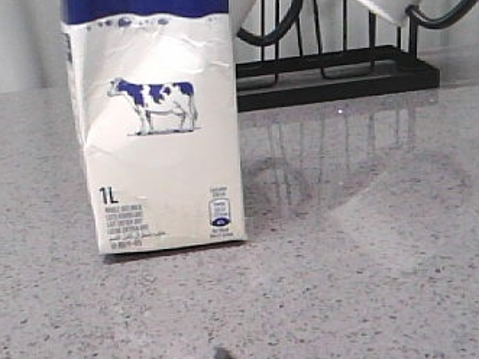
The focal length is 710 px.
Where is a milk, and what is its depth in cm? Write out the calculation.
Location: (145, 26)
Endpoints: (73, 98), (235, 82)
Size in pixels = √((235 − 73)² + (98 − 82)²) = 163 px
True size ≈ 7.2 cm
Depth = focal length × true size ÷ size in pixels = 710 × 7.2 ÷ 163 = 31.4 cm
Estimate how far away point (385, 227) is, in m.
0.360
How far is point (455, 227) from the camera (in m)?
0.352
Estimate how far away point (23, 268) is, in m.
0.359
